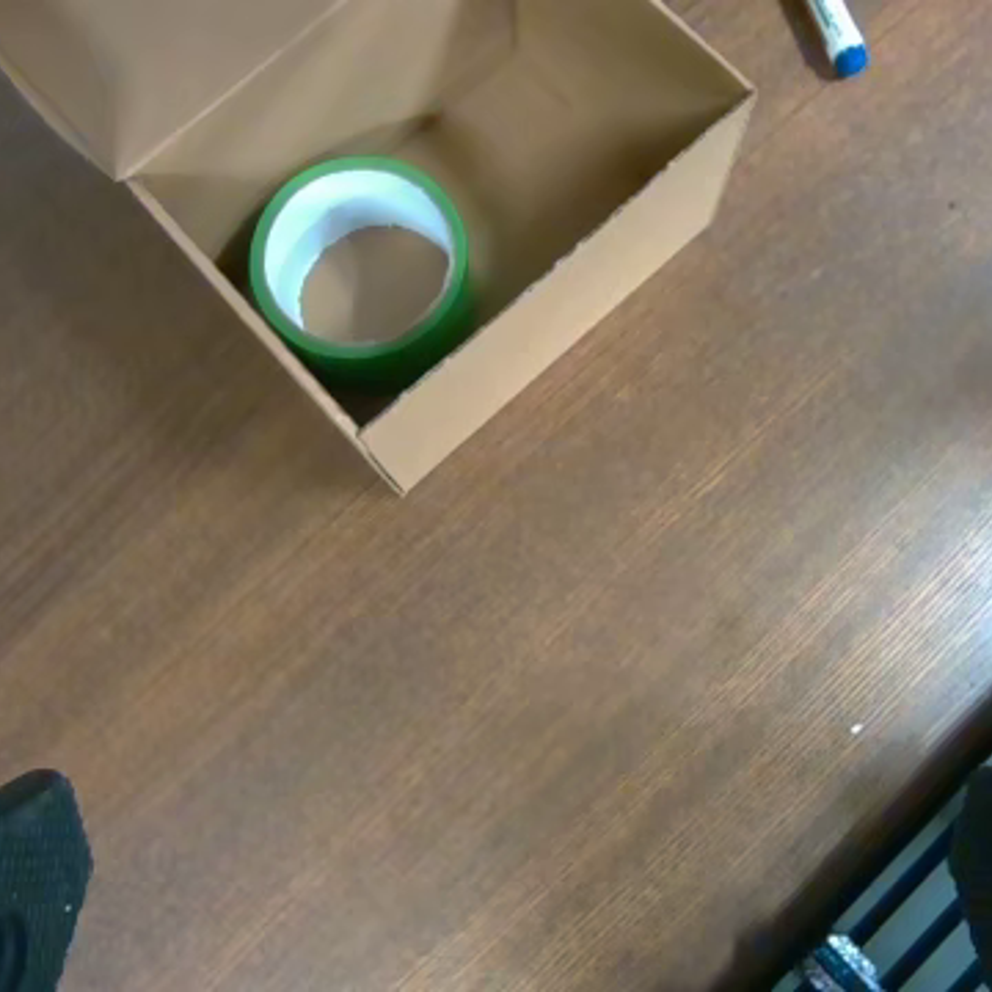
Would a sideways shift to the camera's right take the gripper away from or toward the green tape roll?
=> Away from
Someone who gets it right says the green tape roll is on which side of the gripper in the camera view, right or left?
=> Left
